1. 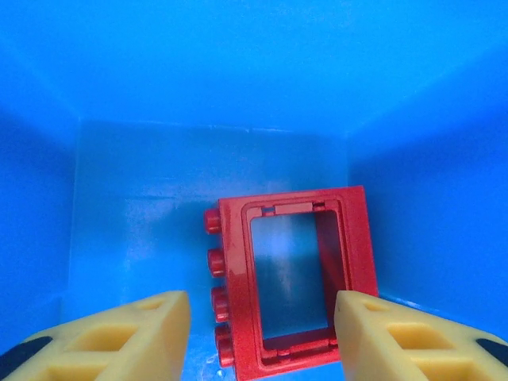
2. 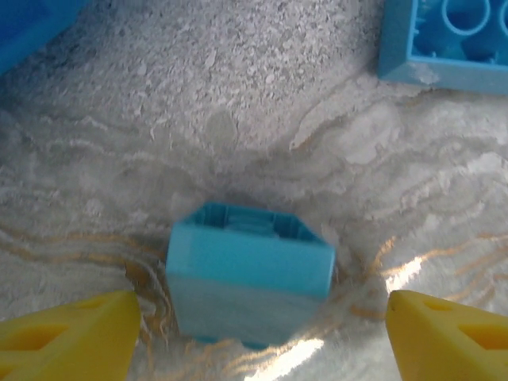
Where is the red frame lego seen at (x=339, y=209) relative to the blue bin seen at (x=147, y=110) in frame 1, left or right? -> right
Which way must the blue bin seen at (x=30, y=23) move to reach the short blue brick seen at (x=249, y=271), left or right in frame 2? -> right
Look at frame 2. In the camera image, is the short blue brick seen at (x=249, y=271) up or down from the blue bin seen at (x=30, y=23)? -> down
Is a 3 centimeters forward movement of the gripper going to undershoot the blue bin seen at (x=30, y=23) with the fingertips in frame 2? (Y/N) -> N
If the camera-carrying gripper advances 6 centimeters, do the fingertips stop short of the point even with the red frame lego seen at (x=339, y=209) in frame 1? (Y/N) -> N
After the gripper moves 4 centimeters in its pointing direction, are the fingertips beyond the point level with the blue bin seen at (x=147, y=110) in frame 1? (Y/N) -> N
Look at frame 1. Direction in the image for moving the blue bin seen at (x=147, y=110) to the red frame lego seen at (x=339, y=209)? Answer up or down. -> down
